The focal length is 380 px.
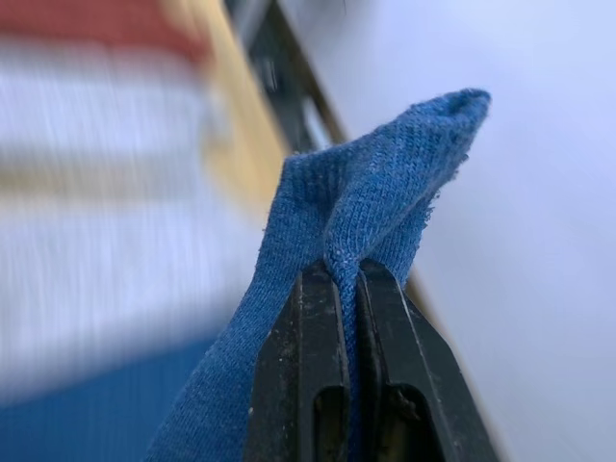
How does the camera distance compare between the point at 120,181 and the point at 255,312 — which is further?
the point at 120,181

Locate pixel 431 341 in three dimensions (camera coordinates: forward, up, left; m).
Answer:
(0.066, -0.020, -0.022)

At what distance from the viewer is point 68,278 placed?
0.183 m

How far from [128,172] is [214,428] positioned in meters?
0.175

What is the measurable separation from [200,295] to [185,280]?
0.012 metres

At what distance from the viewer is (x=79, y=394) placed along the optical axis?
6.55 inches

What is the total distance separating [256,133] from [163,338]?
167 millimetres

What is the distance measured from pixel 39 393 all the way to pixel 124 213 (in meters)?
0.096

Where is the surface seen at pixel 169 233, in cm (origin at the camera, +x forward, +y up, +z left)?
(22.0, -0.2, 8.1)

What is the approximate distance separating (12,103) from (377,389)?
0.785 ft

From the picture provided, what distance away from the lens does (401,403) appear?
58 mm

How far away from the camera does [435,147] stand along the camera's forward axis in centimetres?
9.0

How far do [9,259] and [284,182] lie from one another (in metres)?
0.146

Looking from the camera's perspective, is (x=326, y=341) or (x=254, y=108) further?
(x=254, y=108)

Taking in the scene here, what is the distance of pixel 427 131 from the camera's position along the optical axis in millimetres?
89

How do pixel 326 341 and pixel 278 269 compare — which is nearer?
pixel 326 341

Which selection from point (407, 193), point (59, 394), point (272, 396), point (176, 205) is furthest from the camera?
point (176, 205)

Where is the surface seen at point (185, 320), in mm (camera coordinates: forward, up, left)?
(202, -49, 66)

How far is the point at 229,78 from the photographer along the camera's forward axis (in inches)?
11.79

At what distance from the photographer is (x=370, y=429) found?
64 millimetres

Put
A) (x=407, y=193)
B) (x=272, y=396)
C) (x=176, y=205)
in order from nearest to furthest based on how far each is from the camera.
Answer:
(x=272, y=396) → (x=407, y=193) → (x=176, y=205)

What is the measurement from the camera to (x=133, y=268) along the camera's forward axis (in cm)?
20.1

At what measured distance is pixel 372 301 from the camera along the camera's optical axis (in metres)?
0.073
